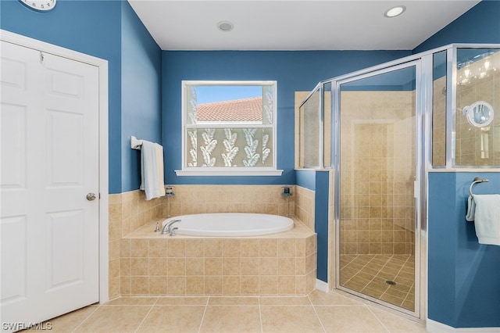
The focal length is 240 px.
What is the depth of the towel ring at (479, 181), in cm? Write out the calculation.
Opposite edges: (469, 195), (487, 179)
Physical size: about 15.7 cm
Size in the image = sqrt((487 - 469)^2 + (195 - 179)^2) = 24 px
Distance = focal length * physical size / size in the image = 240 * 15.7 / 24 = 157.0 cm
